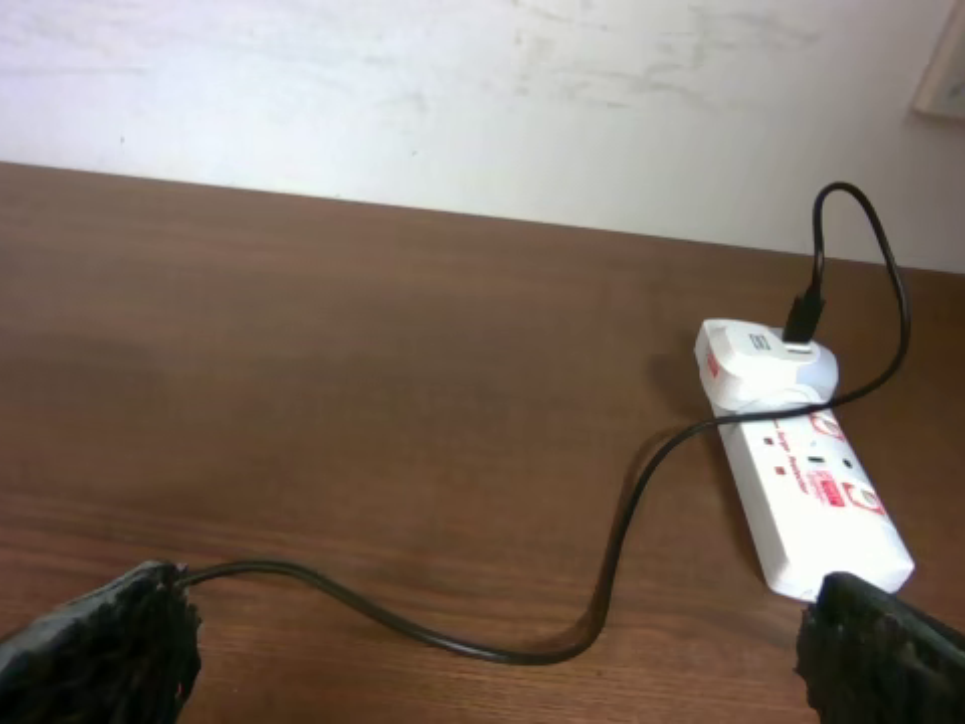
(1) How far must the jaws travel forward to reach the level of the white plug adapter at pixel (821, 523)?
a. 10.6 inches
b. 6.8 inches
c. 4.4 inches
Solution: b
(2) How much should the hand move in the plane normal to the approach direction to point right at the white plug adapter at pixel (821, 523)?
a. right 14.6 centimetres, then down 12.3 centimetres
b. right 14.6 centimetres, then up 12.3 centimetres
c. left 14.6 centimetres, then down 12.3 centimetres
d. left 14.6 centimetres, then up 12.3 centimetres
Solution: a
